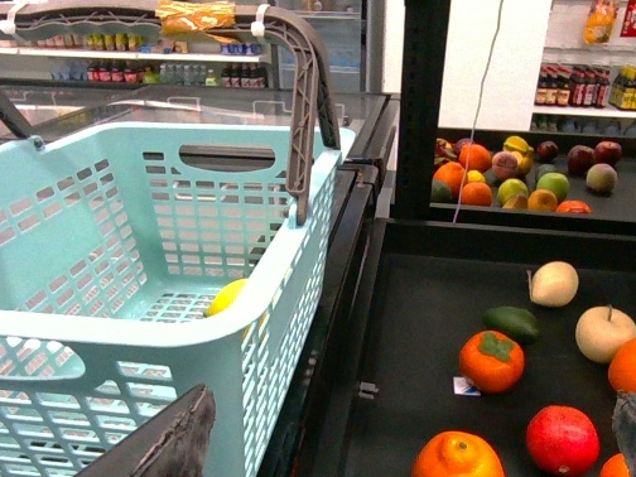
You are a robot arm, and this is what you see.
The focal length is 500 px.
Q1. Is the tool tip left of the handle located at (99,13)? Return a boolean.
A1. false

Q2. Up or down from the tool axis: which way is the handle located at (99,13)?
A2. up

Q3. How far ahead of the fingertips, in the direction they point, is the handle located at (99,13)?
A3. approx. 29 centimetres

